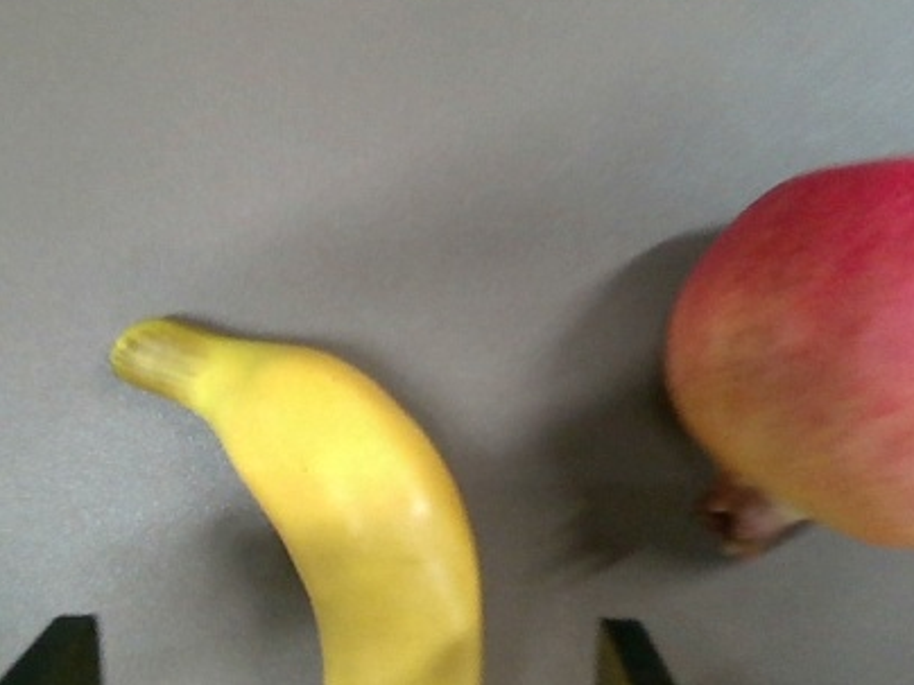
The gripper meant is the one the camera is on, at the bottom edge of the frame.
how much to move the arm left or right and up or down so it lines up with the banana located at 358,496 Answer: Jog 1 millimeter to the right and 28 millimeters up.
